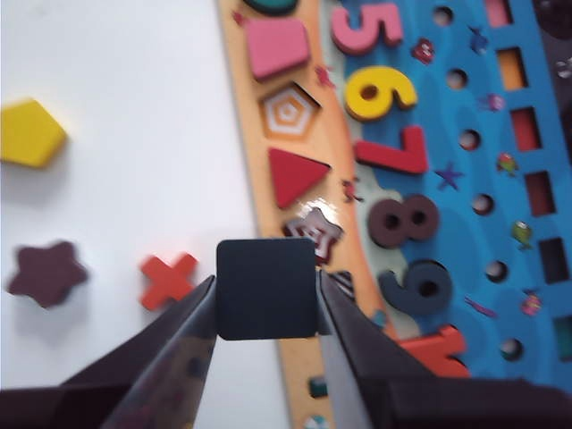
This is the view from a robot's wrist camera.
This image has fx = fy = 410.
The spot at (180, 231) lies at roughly 22.4 cm from the camera.
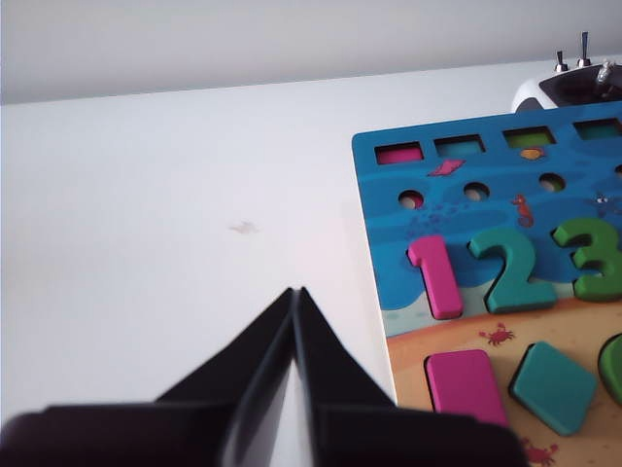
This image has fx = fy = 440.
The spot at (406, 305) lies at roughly 18.3 cm from the camera.
